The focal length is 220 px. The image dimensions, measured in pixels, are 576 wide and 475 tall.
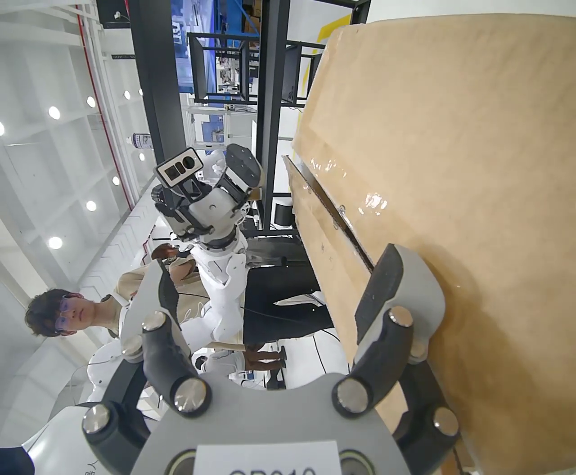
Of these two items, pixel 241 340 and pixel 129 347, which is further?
pixel 241 340

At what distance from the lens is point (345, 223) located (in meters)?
0.162

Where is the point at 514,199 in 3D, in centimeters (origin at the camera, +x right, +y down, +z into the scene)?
(7.6, -1.1, 6.5)

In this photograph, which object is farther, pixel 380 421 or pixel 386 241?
pixel 386 241

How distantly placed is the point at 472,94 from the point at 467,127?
1.2 cm

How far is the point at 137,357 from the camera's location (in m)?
0.071

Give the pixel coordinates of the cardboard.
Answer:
(449, 180)

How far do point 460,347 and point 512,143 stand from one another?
7.6 centimetres

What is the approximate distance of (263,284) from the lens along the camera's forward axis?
36.27 inches

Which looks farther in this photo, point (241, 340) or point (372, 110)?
point (241, 340)

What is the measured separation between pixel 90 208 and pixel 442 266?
5.239 metres

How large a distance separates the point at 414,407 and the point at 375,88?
160 mm

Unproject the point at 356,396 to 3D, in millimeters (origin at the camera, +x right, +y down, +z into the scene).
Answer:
(20, 43, 56)

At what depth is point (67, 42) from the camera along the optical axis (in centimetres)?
309.5

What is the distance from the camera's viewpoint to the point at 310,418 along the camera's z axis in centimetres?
5.3

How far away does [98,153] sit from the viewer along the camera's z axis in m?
4.085

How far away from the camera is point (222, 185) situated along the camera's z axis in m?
0.294

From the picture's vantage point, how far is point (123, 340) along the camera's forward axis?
0.076 meters
